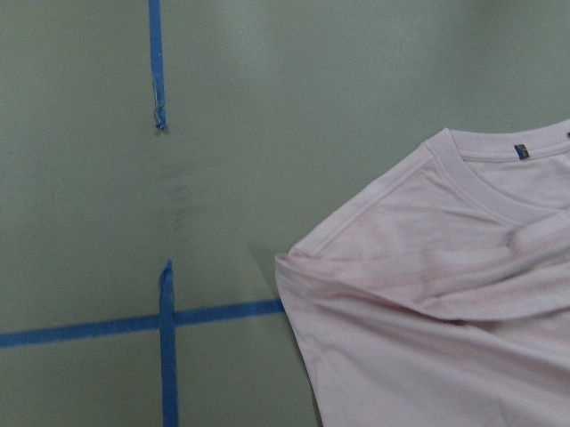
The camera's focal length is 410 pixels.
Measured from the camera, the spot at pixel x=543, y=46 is 0.35 m away.
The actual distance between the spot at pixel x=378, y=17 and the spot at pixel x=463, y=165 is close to 0.15 m.
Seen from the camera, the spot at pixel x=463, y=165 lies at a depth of 0.32 m.
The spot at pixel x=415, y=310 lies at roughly 0.28 m from the camera.
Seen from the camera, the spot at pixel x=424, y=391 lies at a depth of 0.26 m.
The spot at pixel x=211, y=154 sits 0.32 m from the camera.
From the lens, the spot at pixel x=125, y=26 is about 0.36 m away.
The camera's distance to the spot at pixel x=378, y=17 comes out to 0.36 m.
